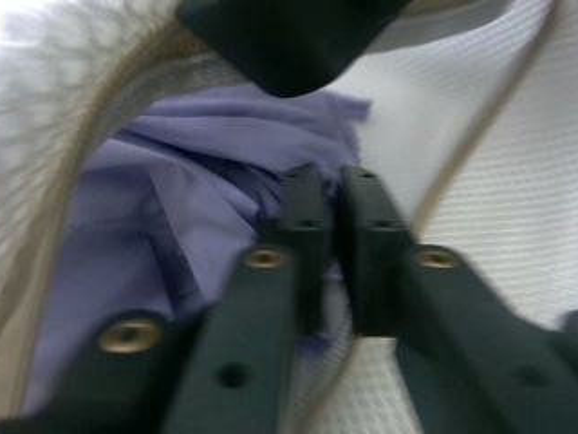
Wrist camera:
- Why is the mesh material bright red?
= The mesh material isn't red; it is white.
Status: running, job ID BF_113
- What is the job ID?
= The job ID is BF_113.
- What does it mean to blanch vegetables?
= Boil briefly, then chill in ice water
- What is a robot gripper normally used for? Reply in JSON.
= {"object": "robot gripper", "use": "grasping and moving objects"}
- How far into the scene is the spot at 562,219, counting from the camera, in centimeters? Just the number.
= 16.9
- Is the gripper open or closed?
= The gripper looks closed, with its fingertips together.
- From this vantage point, how far off is the lilac cloth seen at 190,181, in centimeters? Just the number.
= 13.4
- Say which is nearer to the lens: the spot at 531,311 or the spot at 421,378.
= spot at 421,378
